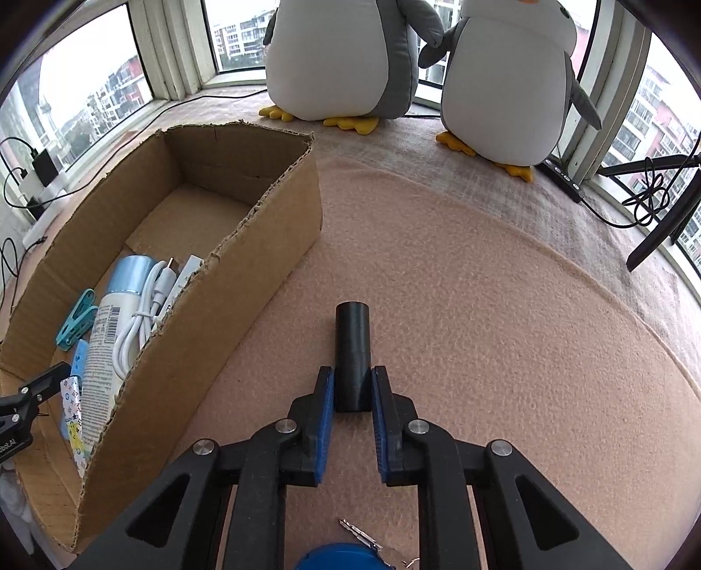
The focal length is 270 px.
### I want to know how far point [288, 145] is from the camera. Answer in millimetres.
122 millimetres

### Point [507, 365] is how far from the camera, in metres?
0.129 metres

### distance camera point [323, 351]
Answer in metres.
0.135 metres

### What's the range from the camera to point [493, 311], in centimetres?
14.4 centimetres

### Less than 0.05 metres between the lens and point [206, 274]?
No

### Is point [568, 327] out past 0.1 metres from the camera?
Yes

